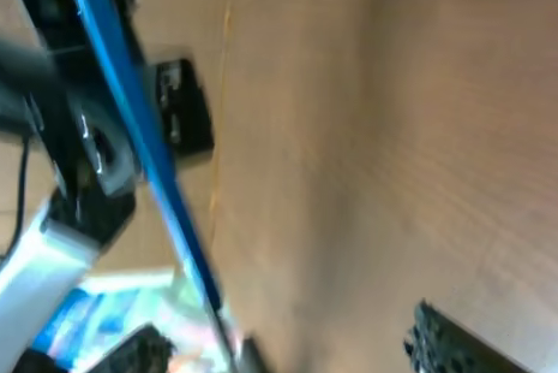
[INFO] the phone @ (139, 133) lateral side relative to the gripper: left
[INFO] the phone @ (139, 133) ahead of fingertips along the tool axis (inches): 3
